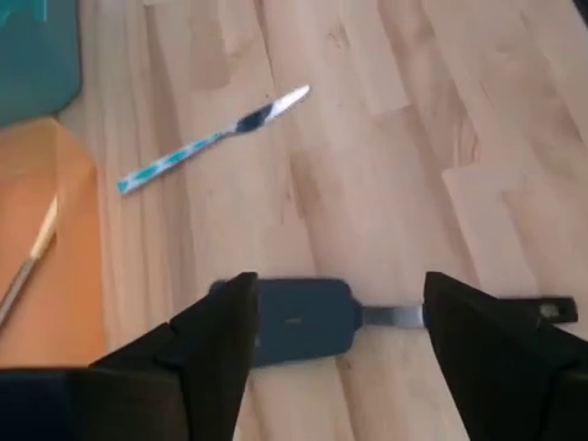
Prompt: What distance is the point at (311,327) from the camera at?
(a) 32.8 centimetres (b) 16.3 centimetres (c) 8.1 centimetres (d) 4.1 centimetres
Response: a

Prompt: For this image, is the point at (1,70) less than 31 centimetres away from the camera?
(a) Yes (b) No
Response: b

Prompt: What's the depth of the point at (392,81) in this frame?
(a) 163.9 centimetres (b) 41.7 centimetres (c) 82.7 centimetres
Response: b

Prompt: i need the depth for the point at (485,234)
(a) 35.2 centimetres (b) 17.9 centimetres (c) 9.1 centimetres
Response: a

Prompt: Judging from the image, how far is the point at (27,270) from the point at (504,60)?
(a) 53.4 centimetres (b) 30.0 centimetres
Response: a

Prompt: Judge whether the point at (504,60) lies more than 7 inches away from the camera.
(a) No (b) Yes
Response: b

